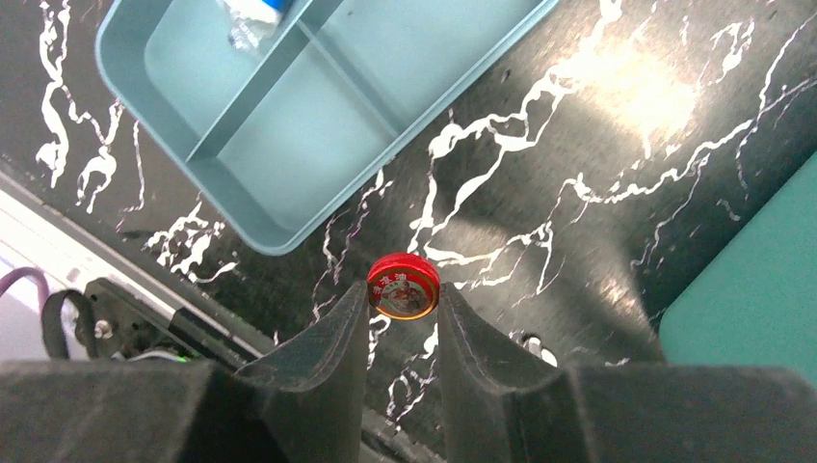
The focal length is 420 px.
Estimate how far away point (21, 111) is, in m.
0.289
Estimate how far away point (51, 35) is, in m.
0.263
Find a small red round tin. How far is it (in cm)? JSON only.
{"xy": [403, 285], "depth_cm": 14.1}
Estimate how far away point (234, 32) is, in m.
0.212
